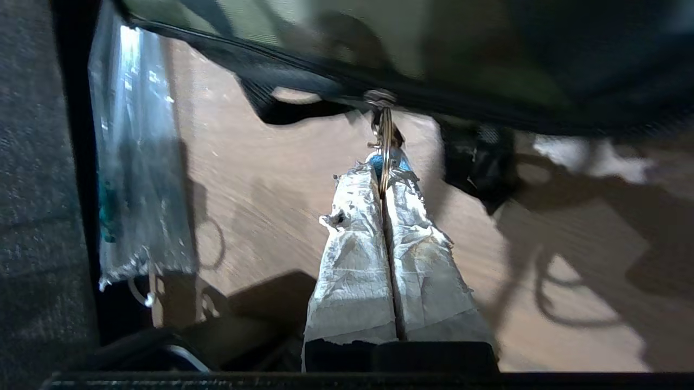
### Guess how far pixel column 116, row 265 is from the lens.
56.0 centimeters

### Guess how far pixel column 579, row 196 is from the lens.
25.7 centimeters

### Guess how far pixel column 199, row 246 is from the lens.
56.8 centimeters

